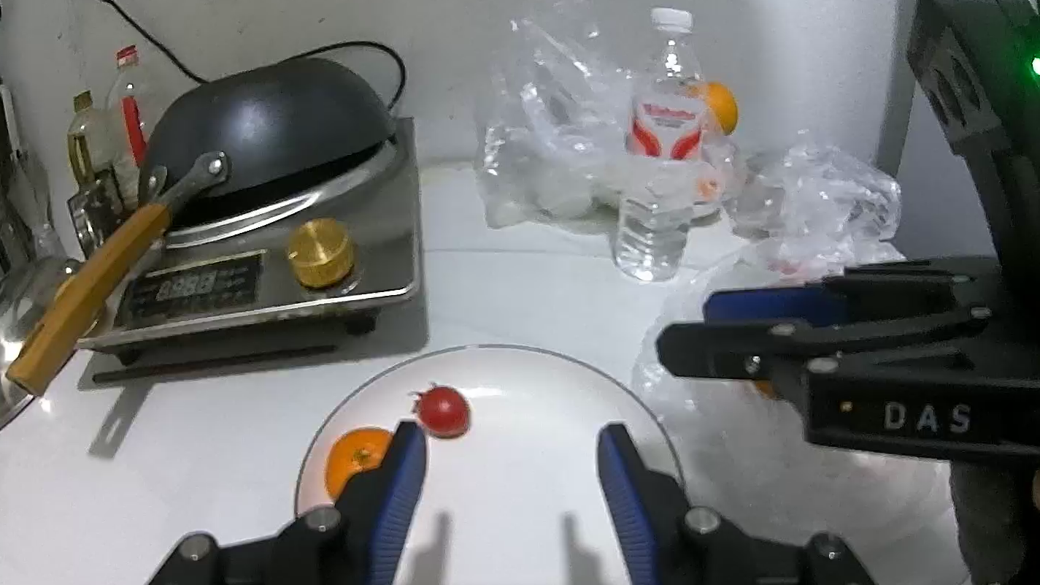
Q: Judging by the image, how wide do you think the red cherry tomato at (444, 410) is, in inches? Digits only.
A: 1.2
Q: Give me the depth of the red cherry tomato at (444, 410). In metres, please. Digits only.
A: 0.224
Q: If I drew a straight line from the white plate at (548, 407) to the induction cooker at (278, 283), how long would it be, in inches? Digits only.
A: 7.0
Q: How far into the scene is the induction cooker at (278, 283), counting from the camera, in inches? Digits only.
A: 9.8
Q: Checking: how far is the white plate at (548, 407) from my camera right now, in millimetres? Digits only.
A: 244
